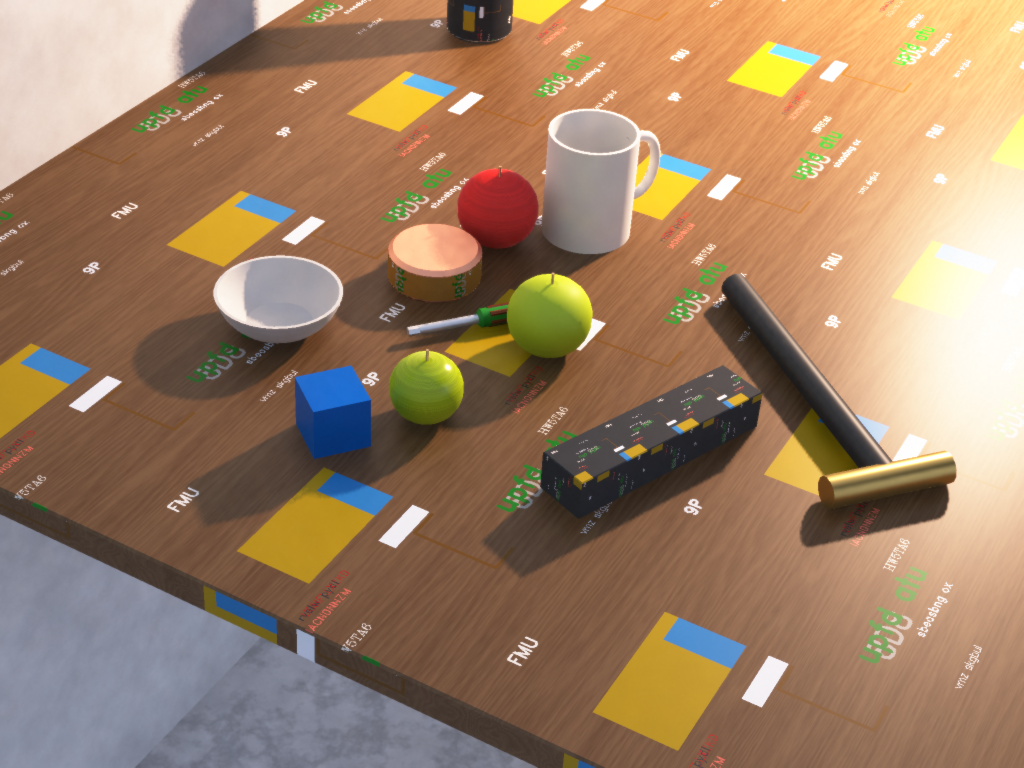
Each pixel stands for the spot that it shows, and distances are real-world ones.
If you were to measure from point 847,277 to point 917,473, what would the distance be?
310mm

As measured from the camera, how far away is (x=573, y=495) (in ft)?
4.58

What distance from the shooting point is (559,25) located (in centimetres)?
207.5

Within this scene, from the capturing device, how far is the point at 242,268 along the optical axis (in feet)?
5.22

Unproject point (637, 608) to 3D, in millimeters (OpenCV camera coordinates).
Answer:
(92, 165, 1327)

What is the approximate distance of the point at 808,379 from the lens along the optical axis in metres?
1.52

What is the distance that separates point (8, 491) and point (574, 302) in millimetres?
485

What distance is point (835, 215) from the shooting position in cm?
177.8

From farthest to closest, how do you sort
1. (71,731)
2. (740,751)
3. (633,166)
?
(71,731), (633,166), (740,751)

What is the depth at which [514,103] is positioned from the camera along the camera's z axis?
1.92 metres

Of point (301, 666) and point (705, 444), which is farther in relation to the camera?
point (301, 666)

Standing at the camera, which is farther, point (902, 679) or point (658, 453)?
point (658, 453)

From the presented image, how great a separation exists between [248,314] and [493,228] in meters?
0.24

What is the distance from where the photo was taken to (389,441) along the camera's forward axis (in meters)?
1.47

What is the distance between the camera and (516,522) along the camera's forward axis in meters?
1.40

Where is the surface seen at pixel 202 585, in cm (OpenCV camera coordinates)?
(-22.7, 14.8, 132.6)

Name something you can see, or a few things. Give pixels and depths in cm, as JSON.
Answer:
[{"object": "bowl", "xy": [278, 297], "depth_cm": 160.5}, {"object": "cube", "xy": [333, 412], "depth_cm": 142.1}]

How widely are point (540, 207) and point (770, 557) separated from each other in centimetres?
51.6
